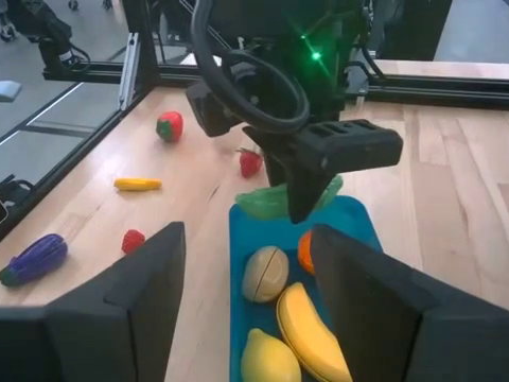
**Question:** I want to know how far the produce @ 270,365 is from the camera. Round it.
**Answer:** 10 in.

**Question:** Operator question: how far should I jog the arm left/right and up/down to center on the produce @ 270,365? Round it.
**Answer:** Right: 1 in, down: 6 in.

